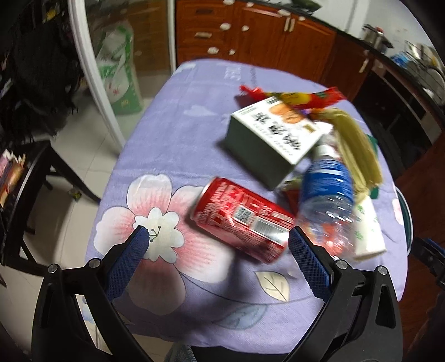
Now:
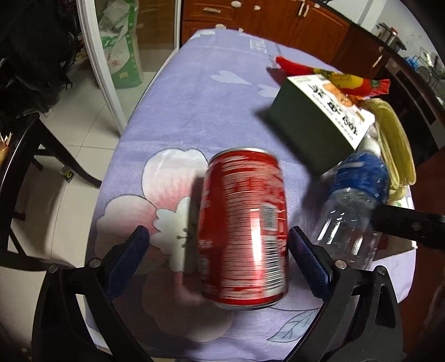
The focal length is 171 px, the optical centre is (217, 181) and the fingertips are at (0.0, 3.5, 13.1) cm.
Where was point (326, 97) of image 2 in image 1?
[269, 122]
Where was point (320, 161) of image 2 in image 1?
[269, 176]
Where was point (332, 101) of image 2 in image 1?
[275, 123]
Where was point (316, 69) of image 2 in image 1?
[268, 93]
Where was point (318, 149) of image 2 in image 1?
[265, 167]
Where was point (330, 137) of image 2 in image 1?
[270, 157]
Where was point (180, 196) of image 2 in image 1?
[151, 206]
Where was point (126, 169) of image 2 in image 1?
[117, 189]
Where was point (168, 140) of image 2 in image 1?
[146, 168]
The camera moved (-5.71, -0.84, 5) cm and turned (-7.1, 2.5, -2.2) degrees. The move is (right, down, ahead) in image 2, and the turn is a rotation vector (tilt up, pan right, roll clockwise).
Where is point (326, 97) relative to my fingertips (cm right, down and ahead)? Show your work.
Match in image 1: (269, 122)
Lens distortion: too large to triangulate
Depth by eye ≈ 14.4 cm
Right of the camera ≈ 12.0 cm
Down from the camera ≈ -9.2 cm
From the fingertips = (right, down, depth) − fingertips = (12.0, -9.2, 14.4) − (0.0, 3.5, 13.1) = (12.0, -12.7, 1.3) cm
Is that point where the fingertips would close? no
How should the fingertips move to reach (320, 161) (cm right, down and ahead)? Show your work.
Match in image 1: (269, 176)
Lens distortion: too large to triangulate
Depth by eye ≈ 16.3 cm
Right of the camera ≈ 11.3 cm
Down from the camera ≈ -2.2 cm
From the fingertips = (right, down, depth) − fingertips = (11.3, -2.2, 16.3) − (0.0, 3.5, 13.1) = (11.3, -5.7, 3.2) cm
Is that point where the fingertips would close? no
